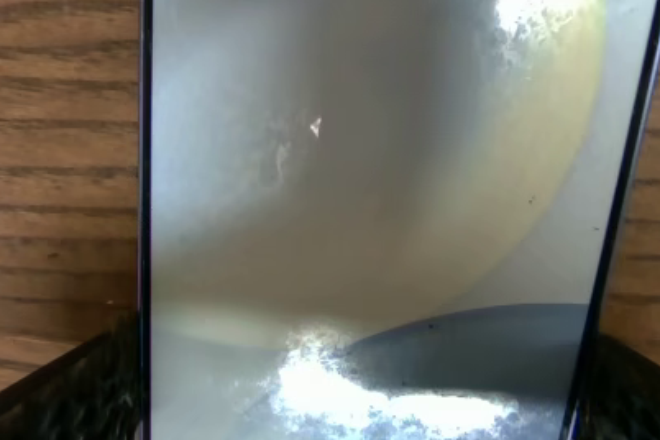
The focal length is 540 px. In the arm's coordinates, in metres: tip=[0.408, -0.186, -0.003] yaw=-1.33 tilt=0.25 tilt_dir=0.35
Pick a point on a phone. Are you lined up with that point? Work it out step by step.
Phone: pixel (404, 22)
Spot straight below the gripper: (359, 355)
Gap right in the picture ≈ 0.006 m
Gap up in the picture ≈ 0.058 m
Picture right, in the arm's axes = (cos(yaw), sin(yaw)) = (cos(-1.33), sin(-1.33)) = (0.238, -0.971)
Picture up, in the arm's axes = (-sin(yaw), cos(yaw)) = (0.971, 0.238)
Move = gap right · picture right + gap up · picture up = 0.006 · (0.238, -0.971) + 0.058 · (0.971, 0.238) = (0.058, 0.008) m
New position = tip + move = (0.408, -0.186) + (0.058, 0.008) = (0.466, -0.178) m
Length of the move = √(0.058² + 0.008²) = 0.059 m
Lined up (within 0.02 m)? 0.059 ≥ 0.02, so no
